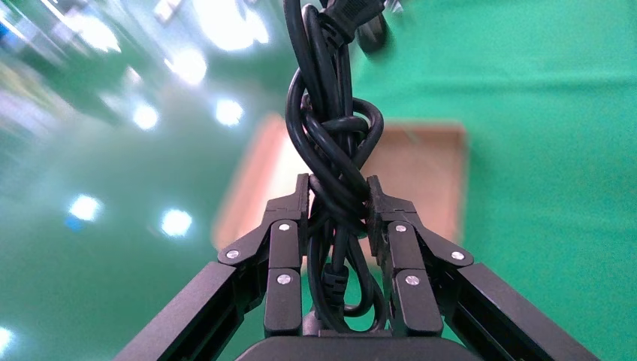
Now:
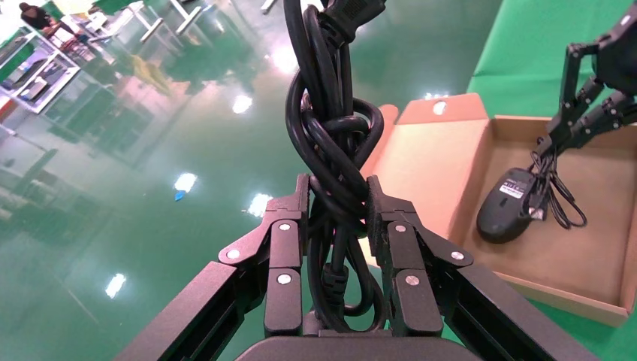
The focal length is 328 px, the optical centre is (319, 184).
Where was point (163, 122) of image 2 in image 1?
[49, 142]
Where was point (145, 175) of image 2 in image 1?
[31, 204]
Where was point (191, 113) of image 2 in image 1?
[87, 132]
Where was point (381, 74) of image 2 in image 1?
[280, 86]
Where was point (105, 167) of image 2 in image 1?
out of view
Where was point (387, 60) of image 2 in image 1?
[284, 72]
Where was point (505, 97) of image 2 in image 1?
[384, 105]
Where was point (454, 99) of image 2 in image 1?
hidden
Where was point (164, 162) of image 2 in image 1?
[54, 188]
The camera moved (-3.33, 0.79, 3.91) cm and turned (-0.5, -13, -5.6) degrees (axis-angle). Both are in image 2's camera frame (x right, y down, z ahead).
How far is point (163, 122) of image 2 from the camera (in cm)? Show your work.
In image 1: (49, 142)
Lens distortion: small
Without the rotation = (49, 142) rotated by (0.5, 13, 5.6) degrees = (160, 126)
Disparity in y = 126 - 122 = 4 px, too small to triangulate
Depth by eye ~ 109.4 cm
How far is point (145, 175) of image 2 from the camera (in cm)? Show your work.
In image 1: (31, 204)
Lens distortion: small
Without the rotation = (31, 204) rotated by (0.5, 13, 5.6) degrees = (142, 178)
Disparity in x = 142 - 145 = -3 px, too small to triangulate
Depth by eye ~ 96.4 cm
